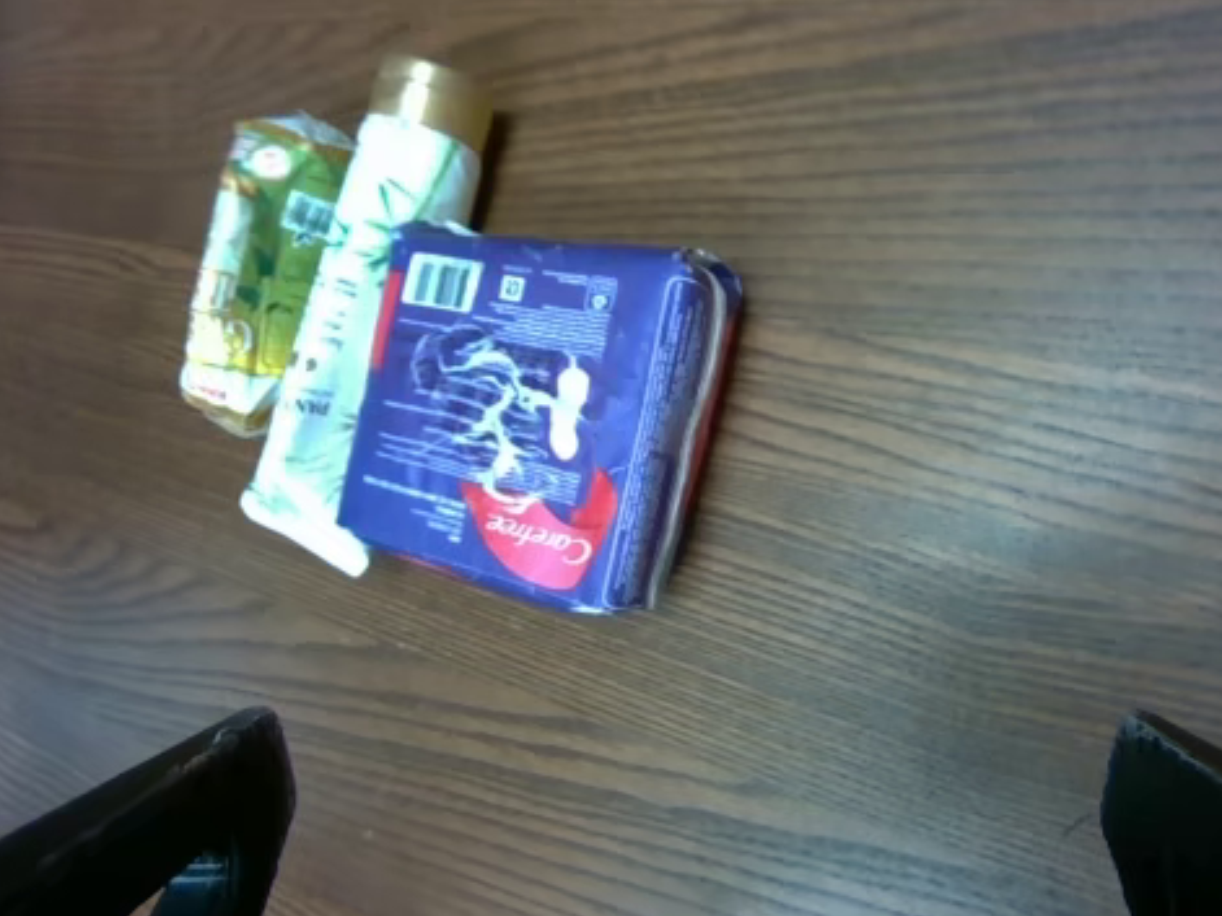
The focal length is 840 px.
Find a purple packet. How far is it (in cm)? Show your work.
Position in the image: (553, 343)
Edge pixels: (503, 589), (572, 246)
Span in the image = sqrt((572 - 503)^2 + (589 - 246)^2) = 350 px
Actual span: about 11.8 cm
Depth = focal length * actual span / span in the image = 840 * 11.8 / 350 = 28.3 cm
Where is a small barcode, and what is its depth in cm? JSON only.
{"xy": [444, 278], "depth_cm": 29.8}
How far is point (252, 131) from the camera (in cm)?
35.2
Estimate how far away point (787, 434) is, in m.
0.306
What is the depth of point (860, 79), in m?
0.308
